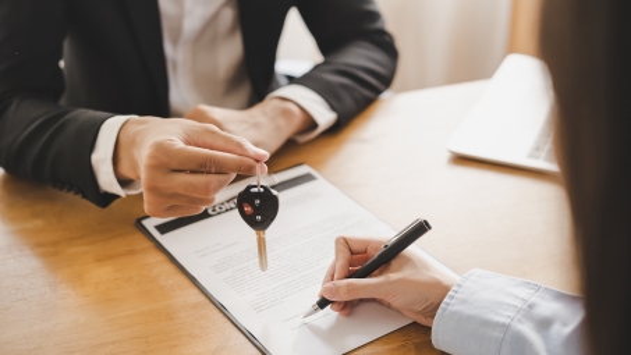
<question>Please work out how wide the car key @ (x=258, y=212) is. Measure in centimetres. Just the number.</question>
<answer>3.7</answer>
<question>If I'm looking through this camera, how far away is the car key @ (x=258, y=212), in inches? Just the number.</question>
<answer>41.2</answer>
